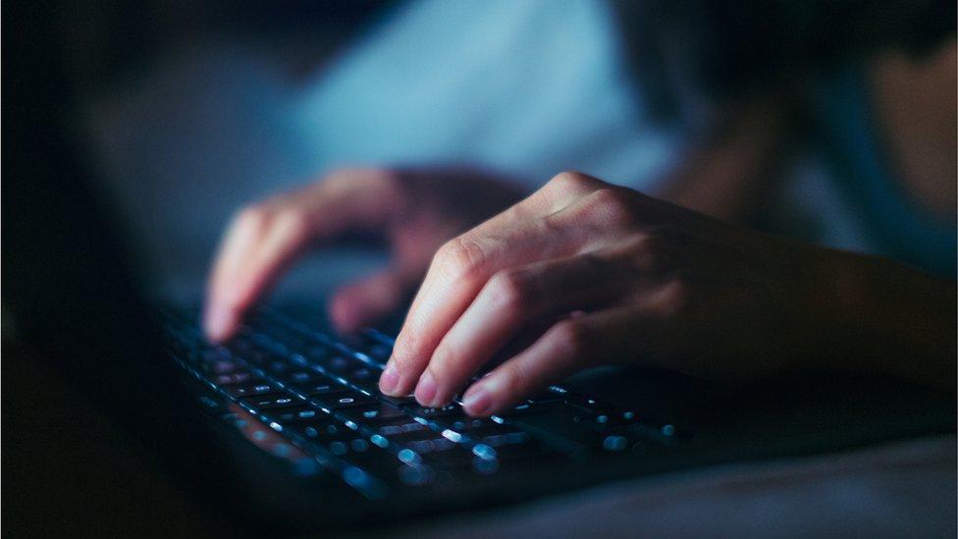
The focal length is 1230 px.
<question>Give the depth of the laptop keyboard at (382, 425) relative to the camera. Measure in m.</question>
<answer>0.369 m.</answer>
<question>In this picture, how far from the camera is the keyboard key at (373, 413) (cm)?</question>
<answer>38.1 cm.</answer>
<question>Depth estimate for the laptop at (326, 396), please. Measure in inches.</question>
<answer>15.8 in.</answer>
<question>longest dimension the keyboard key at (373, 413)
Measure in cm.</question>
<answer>1.9 cm.</answer>
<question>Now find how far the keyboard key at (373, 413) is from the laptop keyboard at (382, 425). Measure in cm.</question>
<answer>1.3 cm.</answer>
